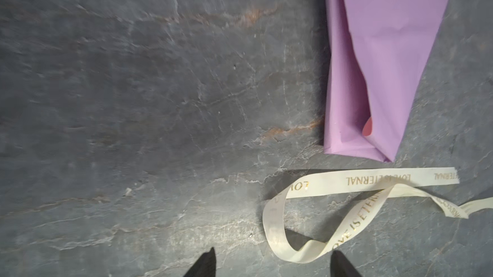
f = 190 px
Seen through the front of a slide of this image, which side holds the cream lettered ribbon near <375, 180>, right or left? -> right
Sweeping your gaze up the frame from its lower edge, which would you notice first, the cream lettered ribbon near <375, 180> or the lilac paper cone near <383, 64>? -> the cream lettered ribbon
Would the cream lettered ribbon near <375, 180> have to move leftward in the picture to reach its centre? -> yes
